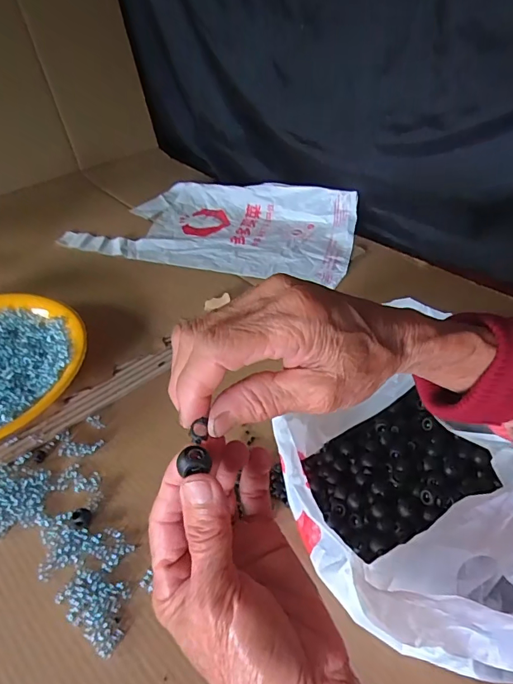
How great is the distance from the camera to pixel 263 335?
0.587 ft

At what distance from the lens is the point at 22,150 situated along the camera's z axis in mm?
1199

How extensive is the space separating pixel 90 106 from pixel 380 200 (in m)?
0.665

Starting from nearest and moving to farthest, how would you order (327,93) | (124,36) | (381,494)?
(381,494) → (327,93) → (124,36)

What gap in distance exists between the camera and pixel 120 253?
0.706 metres

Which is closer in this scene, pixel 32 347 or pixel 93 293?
pixel 32 347

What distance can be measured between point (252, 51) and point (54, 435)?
67.5 centimetres

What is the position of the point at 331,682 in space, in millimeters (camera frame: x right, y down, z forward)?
(32, 145, 189)

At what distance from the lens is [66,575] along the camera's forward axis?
35.8 cm

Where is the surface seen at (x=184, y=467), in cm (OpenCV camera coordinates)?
(-3.2, 5.6, 19.8)

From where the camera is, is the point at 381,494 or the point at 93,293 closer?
the point at 381,494

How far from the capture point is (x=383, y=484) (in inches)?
14.72

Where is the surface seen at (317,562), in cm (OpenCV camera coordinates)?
(4.9, 17.6, 35.5)

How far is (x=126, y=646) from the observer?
32.4cm

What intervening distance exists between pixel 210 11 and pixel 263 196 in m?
0.325

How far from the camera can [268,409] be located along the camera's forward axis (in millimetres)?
196

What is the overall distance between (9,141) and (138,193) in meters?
0.517

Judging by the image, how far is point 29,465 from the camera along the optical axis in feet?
1.414

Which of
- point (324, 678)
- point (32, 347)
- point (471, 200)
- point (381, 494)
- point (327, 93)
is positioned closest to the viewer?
point (324, 678)

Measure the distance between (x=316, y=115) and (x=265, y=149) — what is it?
0.136 m

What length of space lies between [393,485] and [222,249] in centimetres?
46.2

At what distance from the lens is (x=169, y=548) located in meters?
0.209

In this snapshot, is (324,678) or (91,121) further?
(91,121)
